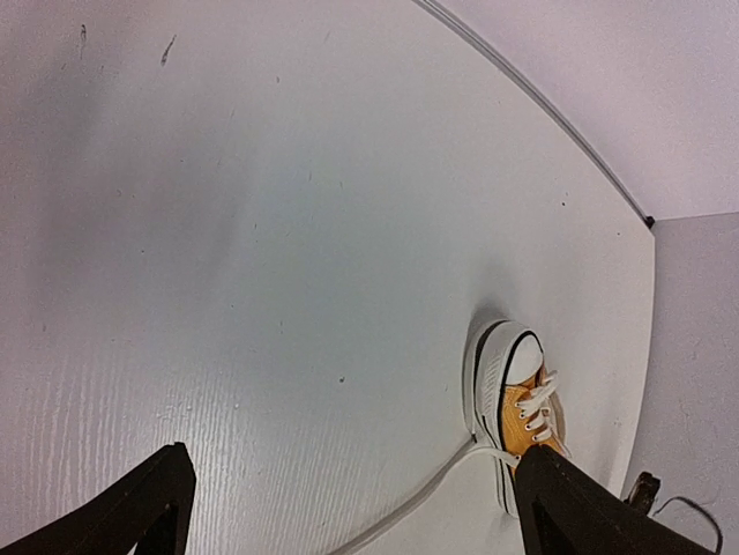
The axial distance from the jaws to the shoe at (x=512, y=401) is 190 mm.
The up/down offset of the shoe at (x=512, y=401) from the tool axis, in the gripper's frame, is 170 mm down.
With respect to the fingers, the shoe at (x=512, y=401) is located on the right.
